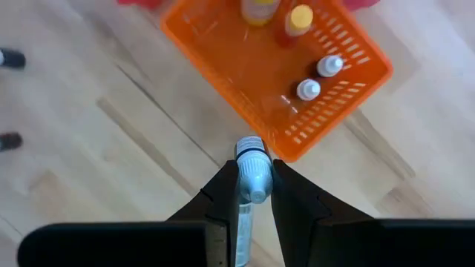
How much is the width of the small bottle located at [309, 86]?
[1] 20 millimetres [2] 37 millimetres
1
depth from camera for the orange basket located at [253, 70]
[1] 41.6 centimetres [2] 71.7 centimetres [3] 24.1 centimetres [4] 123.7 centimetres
3
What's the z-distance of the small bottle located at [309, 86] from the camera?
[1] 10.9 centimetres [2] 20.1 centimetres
2
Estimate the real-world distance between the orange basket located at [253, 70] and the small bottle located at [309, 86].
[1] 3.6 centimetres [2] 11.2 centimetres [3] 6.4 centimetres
3
